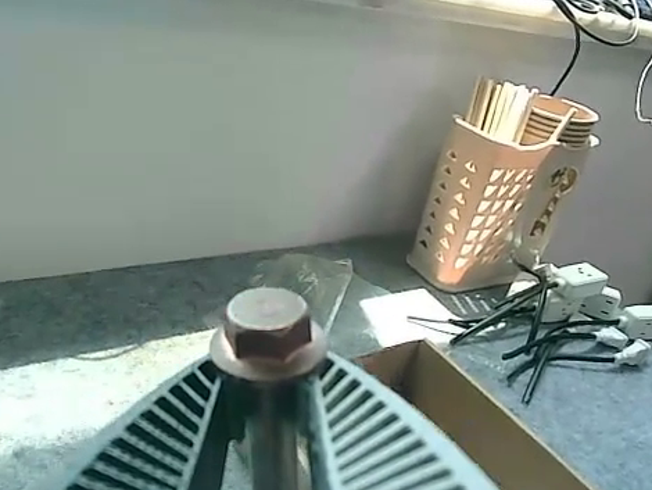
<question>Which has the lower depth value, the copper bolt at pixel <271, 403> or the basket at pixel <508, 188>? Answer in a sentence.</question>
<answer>The copper bolt at pixel <271, 403> and the basket at pixel <508, 188> differ in depth, and the closer of them is the copper bolt.</answer>
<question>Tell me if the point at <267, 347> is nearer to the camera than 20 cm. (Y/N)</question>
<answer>Y</answer>
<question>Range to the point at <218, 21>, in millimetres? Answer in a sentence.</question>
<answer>The camera is separated from the point at <218, 21> by 472 mm.</answer>
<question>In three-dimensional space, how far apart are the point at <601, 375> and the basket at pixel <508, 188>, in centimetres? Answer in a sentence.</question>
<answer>Measured in 3D, the distance from the point at <601, 375> to the basket at pixel <508, 188> is 18.5 cm.</answer>
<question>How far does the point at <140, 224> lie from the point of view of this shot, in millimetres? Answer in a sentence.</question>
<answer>In camera coordinates, the point at <140, 224> has a depth of 522 mm.</answer>
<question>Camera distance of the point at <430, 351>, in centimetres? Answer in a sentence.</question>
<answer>Seen from the camera, the point at <430, 351> lies at a depth of 44.4 cm.</answer>
